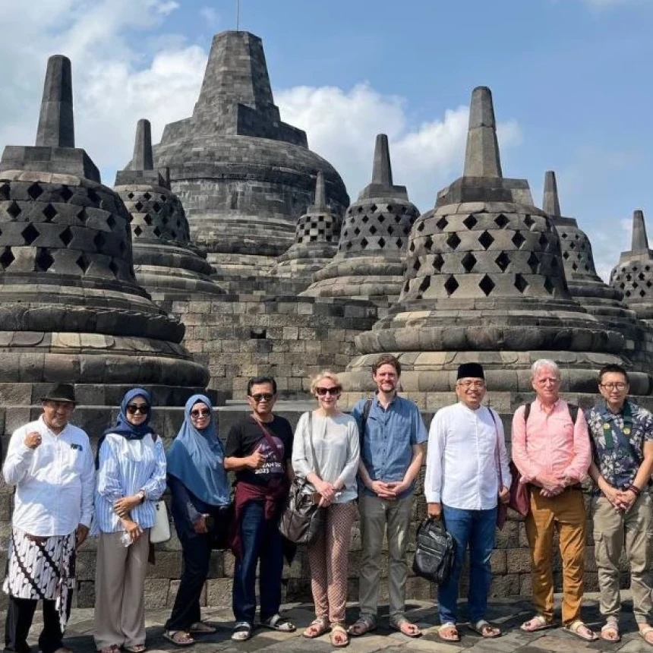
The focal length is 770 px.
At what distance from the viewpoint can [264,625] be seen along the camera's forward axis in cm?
493

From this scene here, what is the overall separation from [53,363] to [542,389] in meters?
4.21

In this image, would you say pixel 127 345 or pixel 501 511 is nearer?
pixel 501 511

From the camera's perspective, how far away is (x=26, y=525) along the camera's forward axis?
4.33m

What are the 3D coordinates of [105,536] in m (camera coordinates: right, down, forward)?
(-1.29, 1.22, 4.50)

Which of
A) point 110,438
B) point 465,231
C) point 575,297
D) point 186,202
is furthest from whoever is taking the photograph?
point 186,202

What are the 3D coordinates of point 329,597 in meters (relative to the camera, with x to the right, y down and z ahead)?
(0.02, 1.68, 4.79)

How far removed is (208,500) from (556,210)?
19.7 metres

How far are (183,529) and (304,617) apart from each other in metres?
1.16

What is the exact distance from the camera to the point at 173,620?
185 inches

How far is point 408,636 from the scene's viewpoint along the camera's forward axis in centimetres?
477

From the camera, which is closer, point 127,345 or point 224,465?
point 224,465

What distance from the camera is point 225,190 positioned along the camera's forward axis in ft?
97.5

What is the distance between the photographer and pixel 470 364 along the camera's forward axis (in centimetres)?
495

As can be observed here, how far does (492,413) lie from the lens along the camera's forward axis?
5.04m

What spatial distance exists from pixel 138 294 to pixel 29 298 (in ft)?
4.05

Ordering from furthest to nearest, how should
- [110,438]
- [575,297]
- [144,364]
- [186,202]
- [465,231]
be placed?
[186,202] → [575,297] → [465,231] → [144,364] → [110,438]

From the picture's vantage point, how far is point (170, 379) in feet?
24.2

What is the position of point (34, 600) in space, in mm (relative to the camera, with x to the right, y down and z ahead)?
(-1644, 1541, 4340)

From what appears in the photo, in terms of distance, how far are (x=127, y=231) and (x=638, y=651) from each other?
6432 mm

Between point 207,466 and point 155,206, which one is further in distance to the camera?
point 155,206

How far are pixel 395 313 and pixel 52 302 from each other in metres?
3.72

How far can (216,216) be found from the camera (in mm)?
29062
